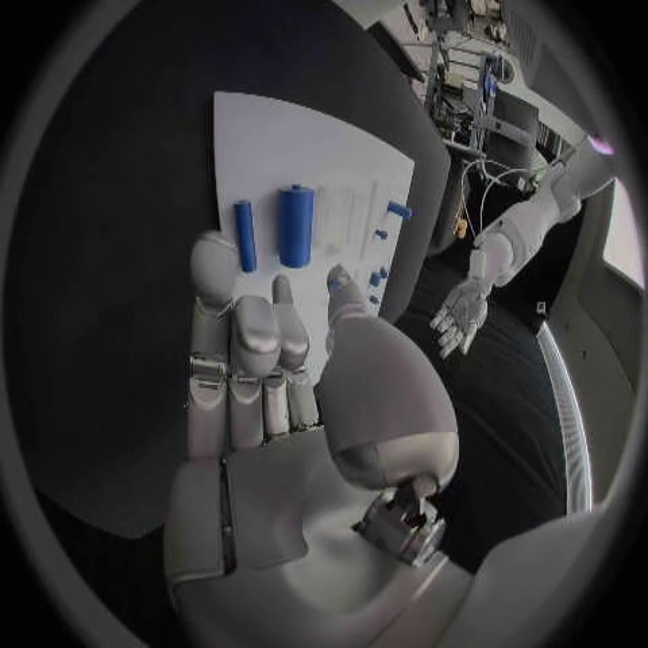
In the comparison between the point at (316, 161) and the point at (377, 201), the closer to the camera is the point at (316, 161).
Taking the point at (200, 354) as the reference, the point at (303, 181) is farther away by 8.8 cm.
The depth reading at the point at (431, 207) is 48.7 cm.
